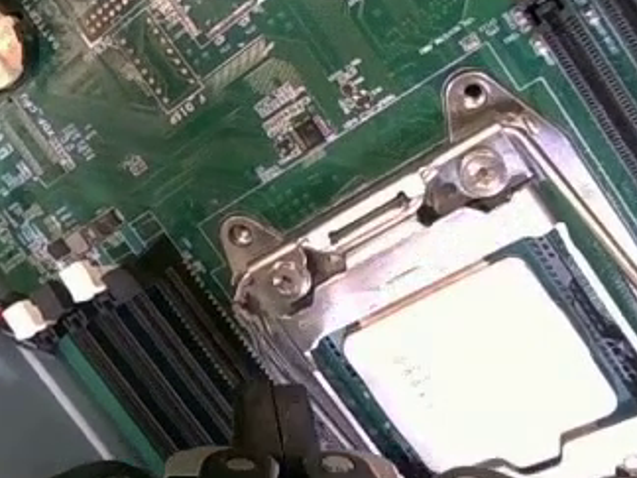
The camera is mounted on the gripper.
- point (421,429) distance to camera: 17.0 cm
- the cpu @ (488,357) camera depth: 16.0 cm
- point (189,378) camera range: 18.5 cm
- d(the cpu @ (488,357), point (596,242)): 3.0 cm
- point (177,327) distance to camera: 17.9 cm
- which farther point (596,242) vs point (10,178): Point (10,178)
